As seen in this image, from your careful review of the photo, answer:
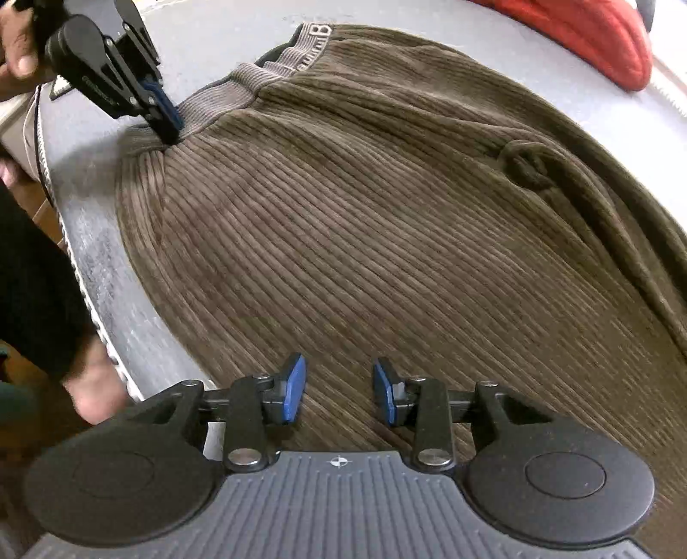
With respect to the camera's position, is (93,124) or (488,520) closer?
(488,520)

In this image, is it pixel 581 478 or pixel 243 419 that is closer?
pixel 581 478

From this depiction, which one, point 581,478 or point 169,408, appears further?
point 169,408

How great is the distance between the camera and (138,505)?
3.9 cm

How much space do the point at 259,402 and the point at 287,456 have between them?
0.027 metres

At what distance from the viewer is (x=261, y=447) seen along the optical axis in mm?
62

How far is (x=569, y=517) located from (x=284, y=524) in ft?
0.161

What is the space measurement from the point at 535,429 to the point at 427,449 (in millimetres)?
28

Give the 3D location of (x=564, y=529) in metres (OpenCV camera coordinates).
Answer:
(0.036, 0.039, 0.033)

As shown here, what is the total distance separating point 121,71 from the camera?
0.530 feet

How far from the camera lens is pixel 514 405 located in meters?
0.081

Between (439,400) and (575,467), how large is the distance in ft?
0.146

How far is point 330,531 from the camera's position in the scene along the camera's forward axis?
0.041 metres

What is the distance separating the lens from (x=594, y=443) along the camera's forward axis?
2.06 inches

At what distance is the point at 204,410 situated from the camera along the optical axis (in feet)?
0.282

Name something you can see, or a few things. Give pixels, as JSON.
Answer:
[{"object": "pants", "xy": [365, 214]}, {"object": "red cloth", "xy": [601, 38]}, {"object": "waistband", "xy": [223, 99]}]

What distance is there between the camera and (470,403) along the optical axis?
0.093m

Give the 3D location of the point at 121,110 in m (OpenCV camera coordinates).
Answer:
(-0.176, -0.144, 0.178)
